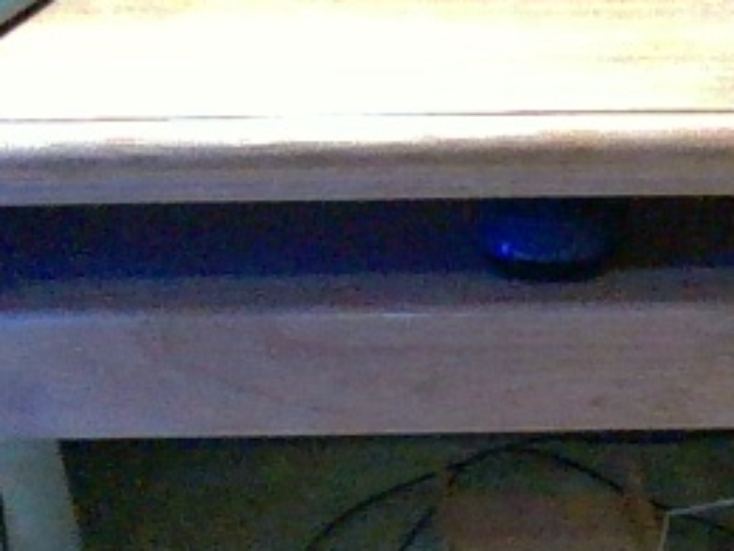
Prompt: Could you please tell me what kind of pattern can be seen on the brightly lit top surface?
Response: It has a faint wood-grain pattern.

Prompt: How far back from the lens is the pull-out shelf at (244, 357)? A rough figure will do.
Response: 0.36 metres

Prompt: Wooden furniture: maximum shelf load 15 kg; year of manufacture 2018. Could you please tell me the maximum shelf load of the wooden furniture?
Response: The maximum shelf load is 15 kg.

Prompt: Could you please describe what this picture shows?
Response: A blurry view of a light wooden desk or table with a dark, rounded object resting in the shadowy gap beneath its top, and cables visible below.

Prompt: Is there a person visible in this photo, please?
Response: No, there isn't.

